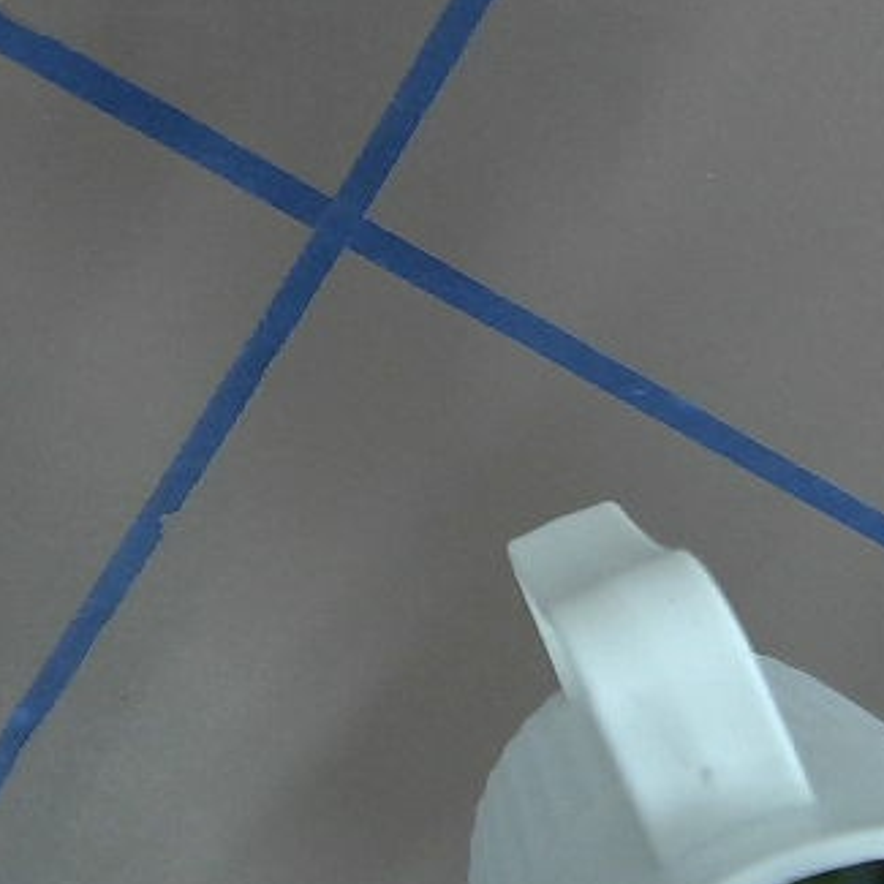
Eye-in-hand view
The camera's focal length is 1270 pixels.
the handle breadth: 0.9 in.
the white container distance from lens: 6.0 in.
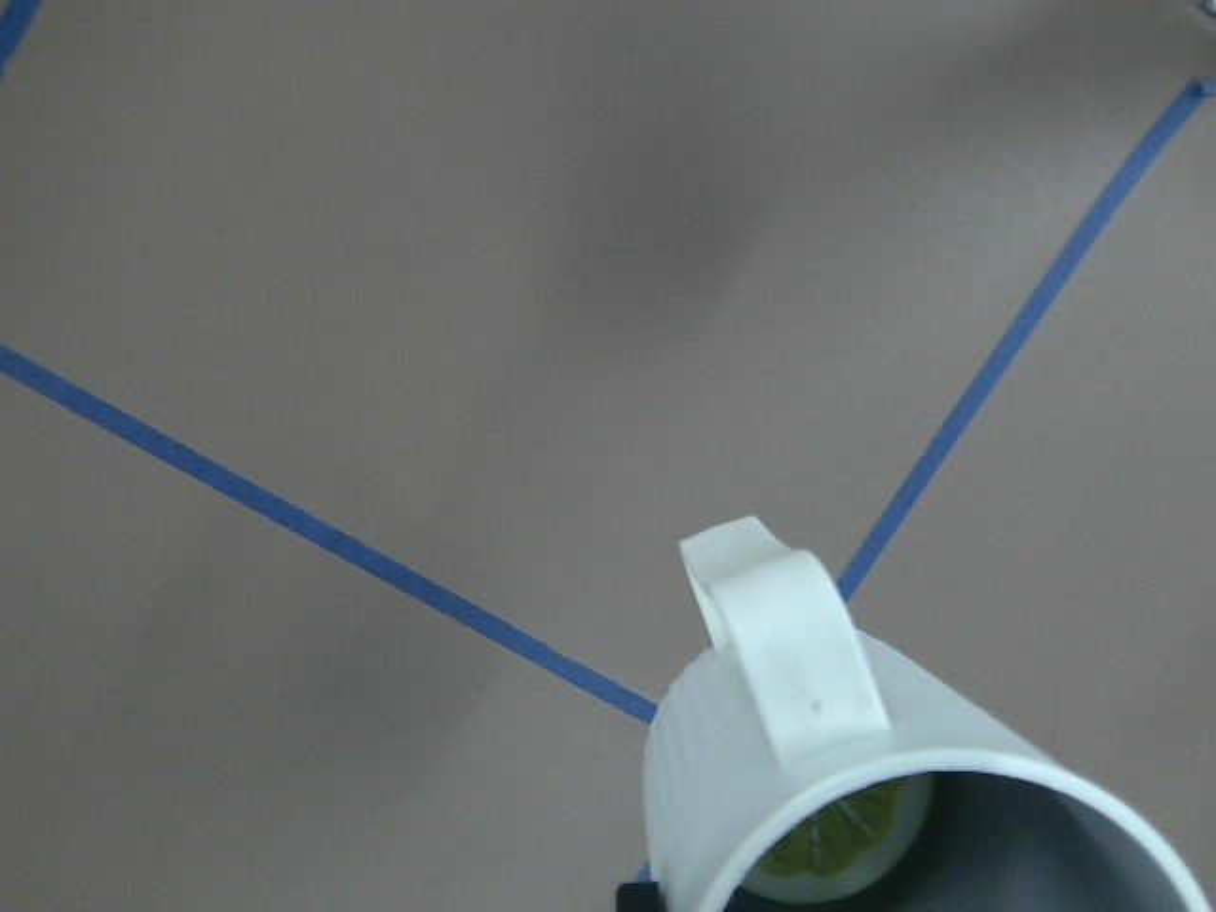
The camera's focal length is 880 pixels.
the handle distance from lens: 6.1 in.
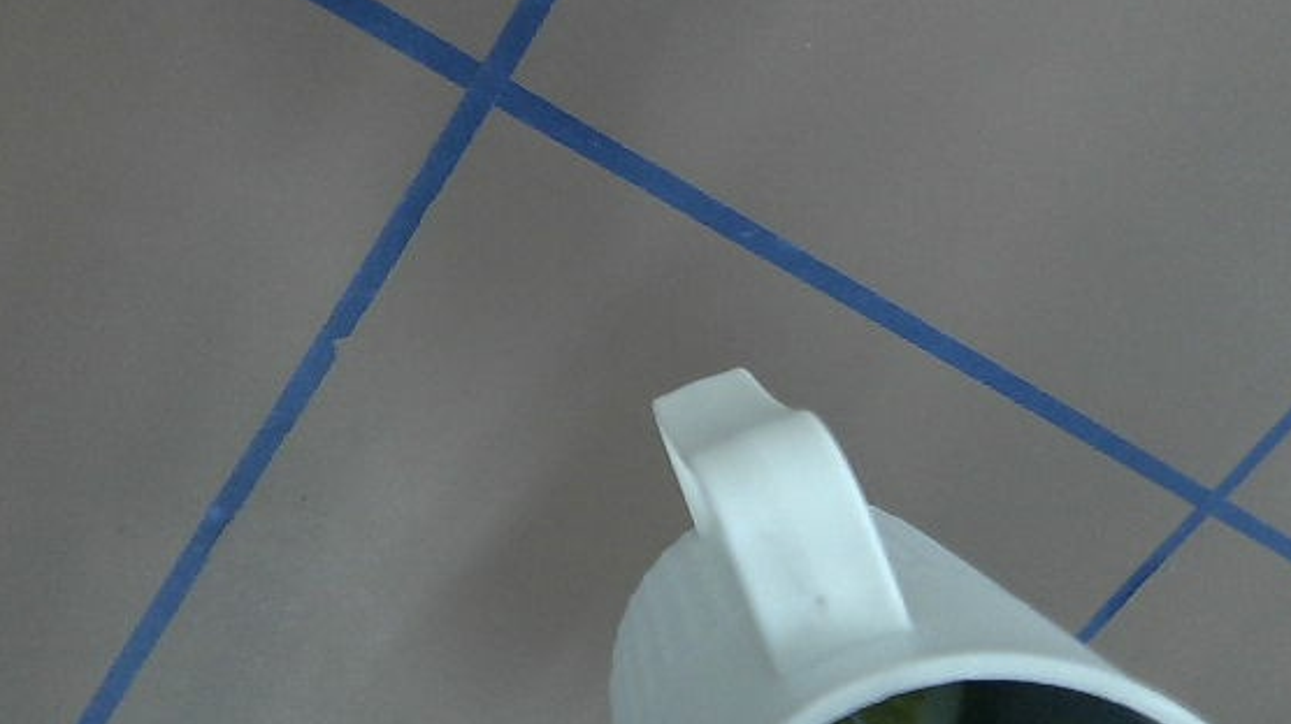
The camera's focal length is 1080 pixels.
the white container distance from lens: 5.6 in.
